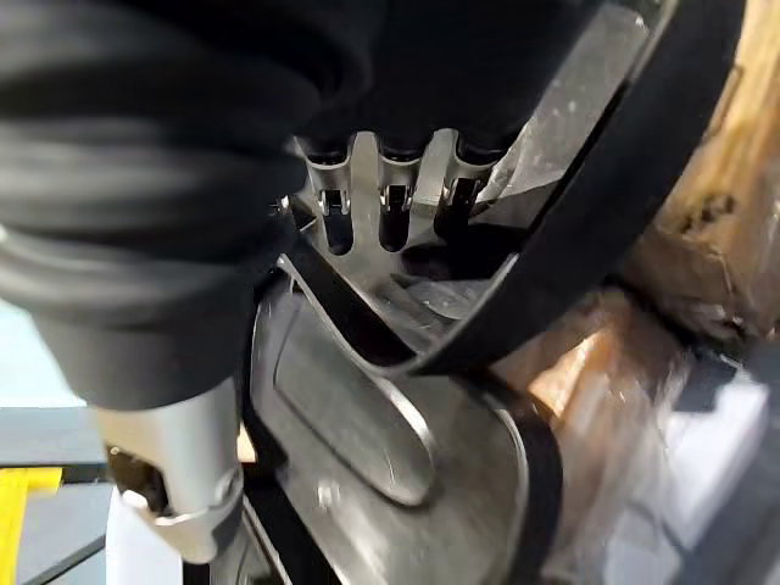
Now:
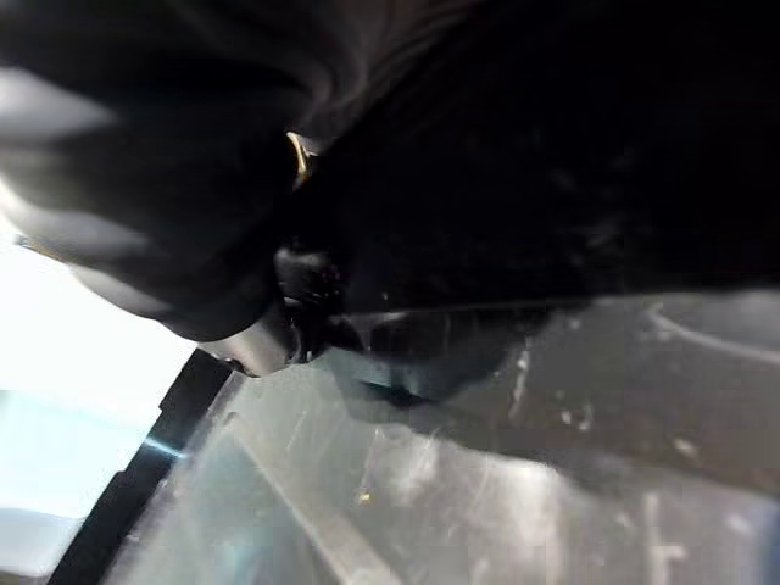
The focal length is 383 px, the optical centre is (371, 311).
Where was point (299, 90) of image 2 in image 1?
on the gripper
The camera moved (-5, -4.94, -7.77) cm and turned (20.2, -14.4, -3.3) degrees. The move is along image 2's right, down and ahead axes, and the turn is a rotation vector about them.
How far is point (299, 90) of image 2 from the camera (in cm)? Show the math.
Same point in image 1: it moves with the camera, so can't triangulate
Estimated depth ~ 5.5 cm
